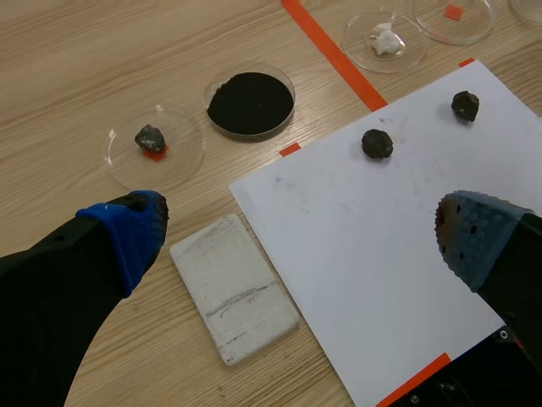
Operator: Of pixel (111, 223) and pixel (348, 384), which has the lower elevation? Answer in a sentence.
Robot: The one that's lower is pixel (348, 384).
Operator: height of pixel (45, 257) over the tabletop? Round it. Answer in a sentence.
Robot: Relative to the tabletop, the height of pixel (45, 257) is 0.20 meters.
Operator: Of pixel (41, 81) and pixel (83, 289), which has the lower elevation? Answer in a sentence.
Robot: The one that's lower is pixel (41, 81).
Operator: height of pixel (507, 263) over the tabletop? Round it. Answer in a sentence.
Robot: Pixel (507, 263) is 0.18 meters above the tabletop.
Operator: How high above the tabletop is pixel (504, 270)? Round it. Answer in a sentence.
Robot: Pixel (504, 270) is 0.18 meters above the tabletop.
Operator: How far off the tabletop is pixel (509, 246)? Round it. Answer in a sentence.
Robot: Pixel (509, 246) is 0.19 meters above the tabletop.
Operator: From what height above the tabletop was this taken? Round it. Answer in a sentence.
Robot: The camera is 0.26 meters above the tabletop.
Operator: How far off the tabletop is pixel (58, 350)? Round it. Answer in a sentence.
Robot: Measured up from the tabletop, pixel (58, 350) is at 0.19 meters.
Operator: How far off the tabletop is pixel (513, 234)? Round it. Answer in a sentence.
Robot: Pixel (513, 234) is 0.19 meters above the tabletop.
